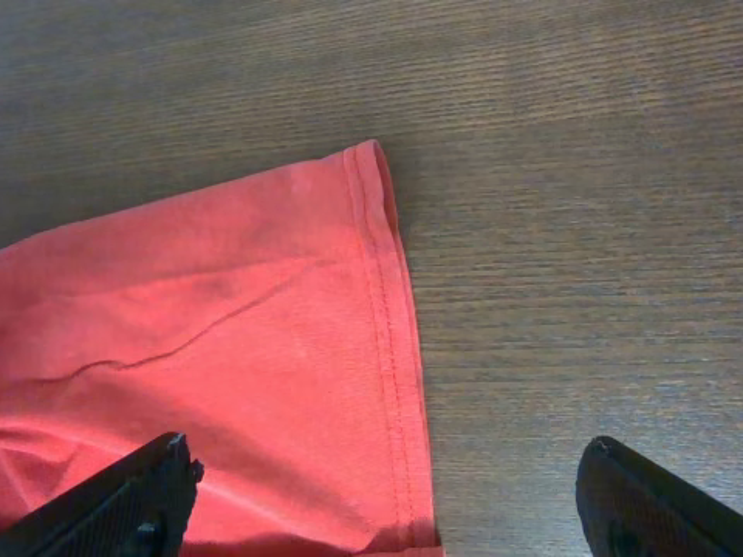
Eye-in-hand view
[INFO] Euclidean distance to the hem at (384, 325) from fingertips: 0.109 m
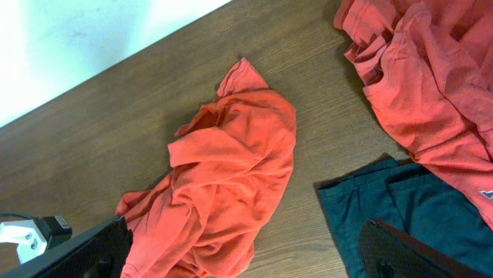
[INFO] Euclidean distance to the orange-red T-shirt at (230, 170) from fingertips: 0.242 m
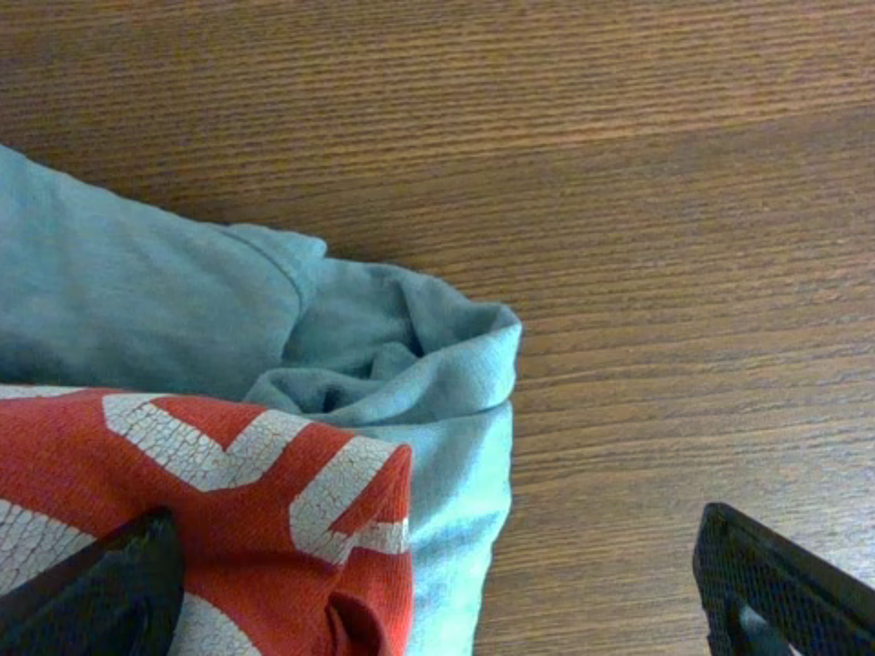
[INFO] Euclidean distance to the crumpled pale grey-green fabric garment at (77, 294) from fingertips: 0.103 m
